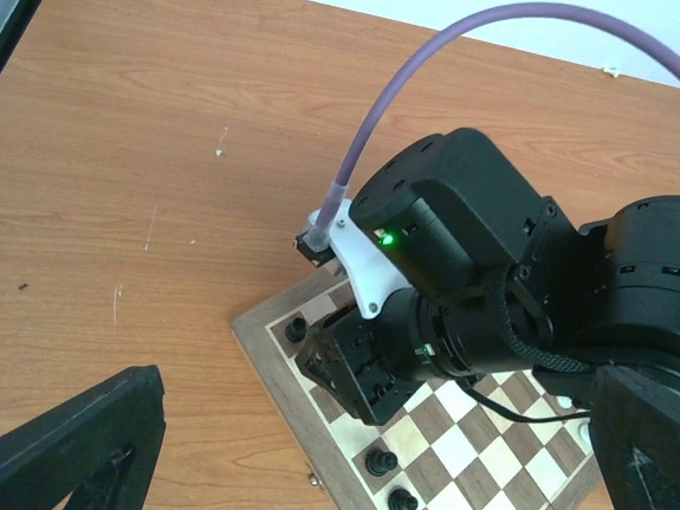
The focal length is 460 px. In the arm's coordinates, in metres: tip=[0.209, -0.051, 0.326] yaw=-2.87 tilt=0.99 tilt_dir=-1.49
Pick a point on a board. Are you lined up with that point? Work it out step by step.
Board: pixel (266, 339)
Spot straight below the gripper: (270, 468)
Offset right in the image ~ -0.015 m
Offset up in the image ~ 0.096 m
Image right, in the arm's axes = (cos(yaw), sin(yaw)) = (cos(-2.87), sin(-2.87)) = (-0.963, -0.268)
Image up, in the arm's axes = (-sin(yaw), cos(yaw)) = (0.268, -0.963)
Move = offset right * image right + offset up * image up = -0.015 * (-0.963, -0.268) + 0.096 * (0.268, -0.963) = (0.040, -0.088) m
Target = tip + move = (0.209, -0.051) + (0.040, -0.088) = (0.249, -0.139) m
Length of the move = sqrt(0.040**2 + (-0.088)**2) = 0.097 m
Lined up (within 0.02 m)? 0.097 >= 0.02, so no
